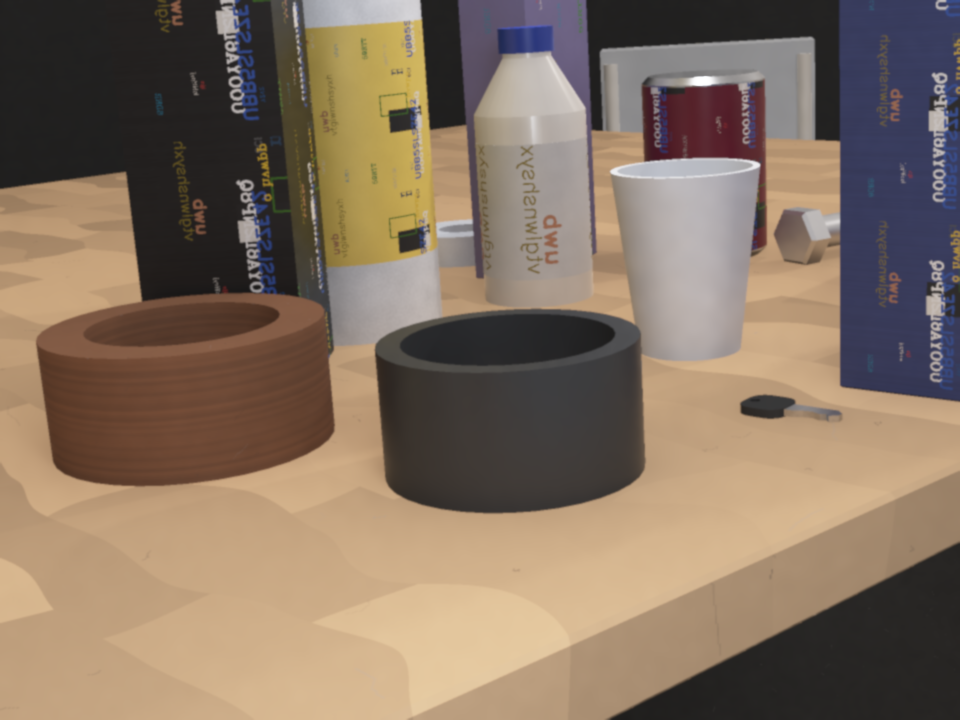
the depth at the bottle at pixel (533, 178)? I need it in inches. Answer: 30 in
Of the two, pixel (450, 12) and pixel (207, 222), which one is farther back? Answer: pixel (450, 12)
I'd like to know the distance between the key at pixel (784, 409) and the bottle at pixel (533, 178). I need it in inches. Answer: 10 in
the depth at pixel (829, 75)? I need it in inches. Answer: 187 in
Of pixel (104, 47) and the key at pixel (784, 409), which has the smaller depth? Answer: the key at pixel (784, 409)
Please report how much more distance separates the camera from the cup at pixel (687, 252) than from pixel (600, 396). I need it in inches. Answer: 6 in
